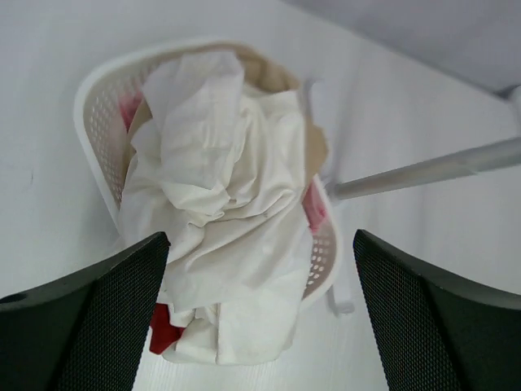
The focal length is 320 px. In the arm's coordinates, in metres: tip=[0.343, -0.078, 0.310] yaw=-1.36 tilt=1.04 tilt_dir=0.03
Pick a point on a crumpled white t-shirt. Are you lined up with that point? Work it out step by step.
Crumpled white t-shirt: pixel (224, 204)
Spot straight below the gripper: (215, 239)
Offset right in the image ≈ 0.008 m
Offset up in the image ≈ 0.033 m
Image right, in the arm's axes = (cos(yaw), sin(yaw)) = (cos(-1.36), sin(-1.36)) = (0.209, -0.978)
Image up, in the arm's axes = (-sin(yaw), cos(yaw)) = (0.978, 0.209)
Move = offset right · image right + offset up · image up = 0.008 · (0.209, -0.978) + 0.033 · (0.978, 0.209) = (0.034, -0.001) m
Target = tip + move = (0.343, -0.078) + (0.034, -0.001) = (0.377, -0.079) m
Distance to move = √(0.034² + (-0.001)²) = 0.034 m
Lined up (within 0.02 m)? 0.034 ≥ 0.02, so no
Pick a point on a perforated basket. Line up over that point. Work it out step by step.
Perforated basket: pixel (91, 110)
Spot straight below the gripper: (215, 239)
Offset right in the image ≈ -0.131 m
Offset up in the image ≈ 0.148 m
Image right, in the arm's axes = (cos(yaw), sin(yaw)) = (cos(-1.36), sin(-1.36)) = (0.209, -0.978)
Image up, in the arm's axes = (-sin(yaw), cos(yaw)) = (0.978, 0.209)
Move = offset right · image right + offset up · image up = -0.131 · (0.209, -0.978) + 0.148 · (0.978, 0.209) = (0.117, 0.159) m
Target = tip + move = (0.343, -0.078) + (0.117, 0.159) = (0.460, 0.081) m
Distance to move = √(0.117² + 0.159²) = 0.197 m
Lined up before moving (within 0.02 m)? 0.197 ≥ 0.02, so no
